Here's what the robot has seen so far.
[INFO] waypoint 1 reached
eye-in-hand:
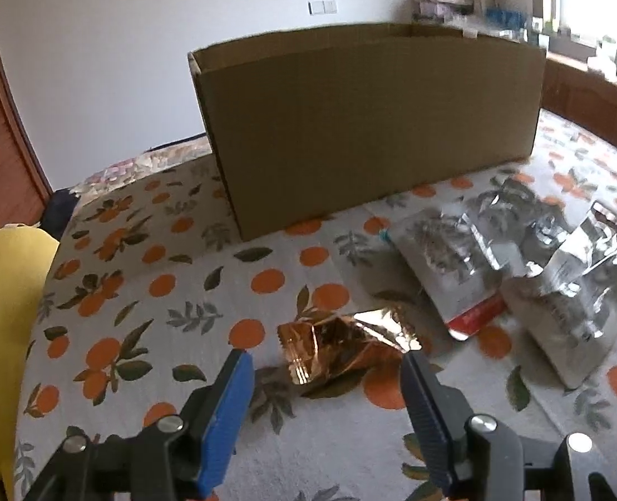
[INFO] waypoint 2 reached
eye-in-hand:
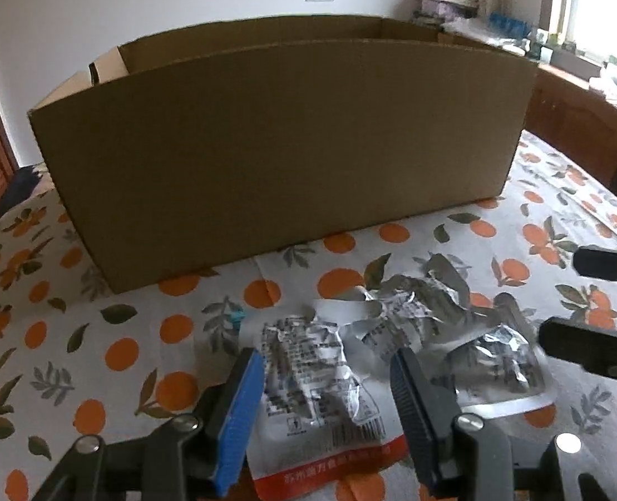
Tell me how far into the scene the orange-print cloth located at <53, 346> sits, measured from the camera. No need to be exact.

approx. 6 inches

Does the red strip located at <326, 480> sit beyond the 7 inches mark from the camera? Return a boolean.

false

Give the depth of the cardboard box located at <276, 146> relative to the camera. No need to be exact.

approx. 6 inches

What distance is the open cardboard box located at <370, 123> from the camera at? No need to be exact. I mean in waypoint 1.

approx. 9 inches

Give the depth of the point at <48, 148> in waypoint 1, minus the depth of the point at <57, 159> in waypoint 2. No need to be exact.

56 inches

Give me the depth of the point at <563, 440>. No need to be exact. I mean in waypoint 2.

approx. 2 inches

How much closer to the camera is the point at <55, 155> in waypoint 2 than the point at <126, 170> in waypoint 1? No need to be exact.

36 inches

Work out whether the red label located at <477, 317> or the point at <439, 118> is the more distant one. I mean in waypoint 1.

the point at <439, 118>

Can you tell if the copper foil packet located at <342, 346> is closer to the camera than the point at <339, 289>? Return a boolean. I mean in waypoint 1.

true

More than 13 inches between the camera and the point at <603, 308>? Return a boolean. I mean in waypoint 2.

false

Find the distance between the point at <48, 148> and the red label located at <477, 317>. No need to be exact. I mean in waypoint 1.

approx. 89 inches

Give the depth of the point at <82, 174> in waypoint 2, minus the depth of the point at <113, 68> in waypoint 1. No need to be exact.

-53 inches

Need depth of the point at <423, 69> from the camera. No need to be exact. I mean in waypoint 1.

approx. 8 inches

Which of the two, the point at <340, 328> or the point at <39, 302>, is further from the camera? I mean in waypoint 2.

the point at <39, 302>

